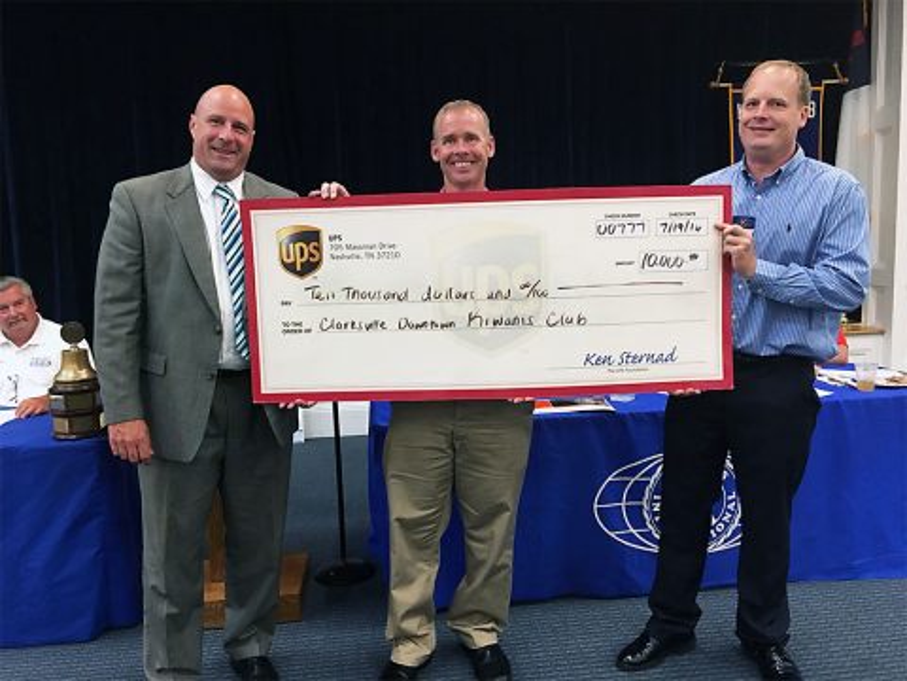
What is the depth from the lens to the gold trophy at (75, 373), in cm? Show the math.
Edge pixels: (66, 322), (78, 439)
Physical size across the line of sight ≈ 37.0 cm
Apparent size = √((78 - 66)² + (439 - 322)²) = 118 px
Focal length ≈ 700 px
Distance = focal length × physical size / apparent size = 700 × 37.0 / 118 = 219.5 cm
